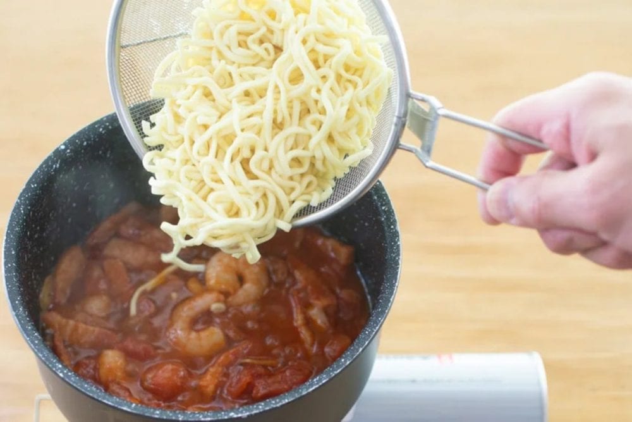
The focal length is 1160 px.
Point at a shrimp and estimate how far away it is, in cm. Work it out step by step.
Pixel: (186, 331)
Opposite edges: (194, 355), (195, 296)
Size in pixels = sqrt((195 - 194)**2 + (355 - 296)**2) = 59 px
Actual size ~ 3.2 cm
Depth = focal length * actual size / size in pixels = 1160 * 3.2 / 59 = 62.9 cm
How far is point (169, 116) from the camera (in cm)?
59.9
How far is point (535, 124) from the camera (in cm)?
51.6
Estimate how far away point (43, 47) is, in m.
0.84
